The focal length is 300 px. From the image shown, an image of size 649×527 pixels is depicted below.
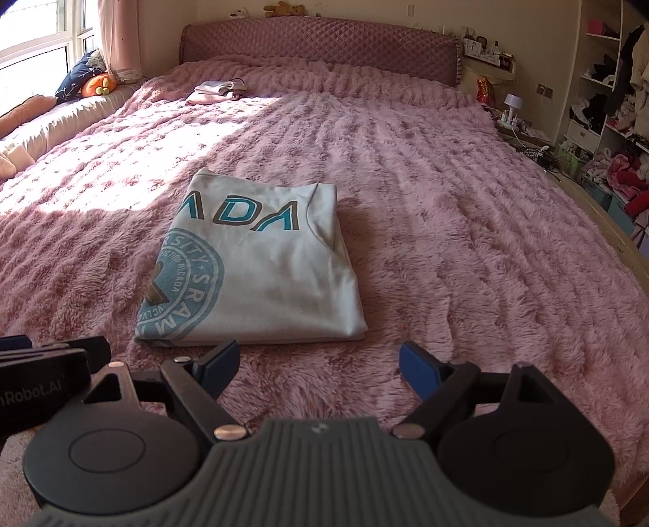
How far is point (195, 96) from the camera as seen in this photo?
1225 millimetres

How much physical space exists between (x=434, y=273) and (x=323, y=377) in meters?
0.21

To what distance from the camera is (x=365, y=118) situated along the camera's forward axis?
105.6 cm

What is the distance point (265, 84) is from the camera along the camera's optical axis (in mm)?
1466

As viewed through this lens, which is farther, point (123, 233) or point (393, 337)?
point (123, 233)

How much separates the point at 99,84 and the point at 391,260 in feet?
5.86

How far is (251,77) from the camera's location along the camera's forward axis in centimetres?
149.5

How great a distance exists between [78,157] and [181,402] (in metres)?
1.05

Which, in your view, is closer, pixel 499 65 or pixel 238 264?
pixel 238 264

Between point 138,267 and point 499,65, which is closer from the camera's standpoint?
point 138,267

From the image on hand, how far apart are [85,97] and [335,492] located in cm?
197.7

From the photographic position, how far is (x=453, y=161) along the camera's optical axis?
0.75 metres

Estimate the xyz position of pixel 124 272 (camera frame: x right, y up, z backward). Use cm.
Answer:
(-27.4, -0.1, -36.5)

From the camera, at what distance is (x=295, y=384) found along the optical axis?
27.2 centimetres

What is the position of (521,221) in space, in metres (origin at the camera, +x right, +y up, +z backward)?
(0.411, 0.102, -0.513)

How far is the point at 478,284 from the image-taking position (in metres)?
0.38

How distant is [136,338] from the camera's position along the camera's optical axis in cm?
27.2

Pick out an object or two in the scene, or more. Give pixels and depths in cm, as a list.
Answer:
- fluffy pink bedspread (466, 226): 44.9 cm
- small folded pink-and-white garment (216, 91): 122.7 cm
- bedside lamp (513, 103): 123.0 cm
- quilted headboard (324, 53): 166.4 cm
- folded pale-blue shirt (259, 276): 33.8 cm
